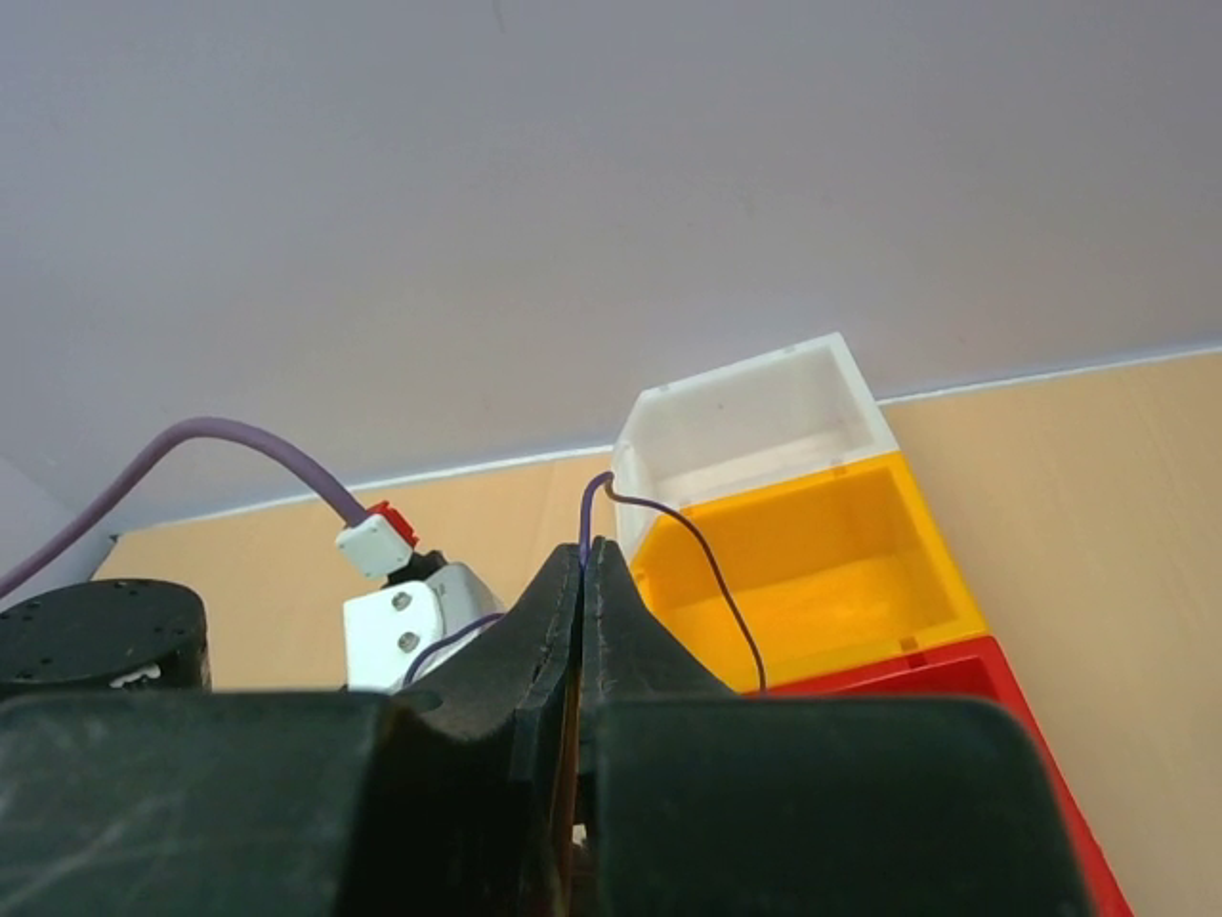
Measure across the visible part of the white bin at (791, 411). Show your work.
True size ≈ 18.2 cm
Opposite edges: (611, 462), (870, 390)
Apparent size = √((870 - 611)² + (462 - 390)²) = 269 px
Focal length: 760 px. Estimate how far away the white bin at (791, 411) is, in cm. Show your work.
Distance from the camera = focal length · true size / apparent size = 760 · 18.2 / 269 = 51.4 cm
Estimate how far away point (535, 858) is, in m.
0.07
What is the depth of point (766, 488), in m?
0.42
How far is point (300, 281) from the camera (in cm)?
53.5
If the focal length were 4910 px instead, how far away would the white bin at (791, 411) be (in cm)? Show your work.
Distance from the camera = focal length · true size / apparent size = 4910 · 18.2 / 269 = 332.2 cm
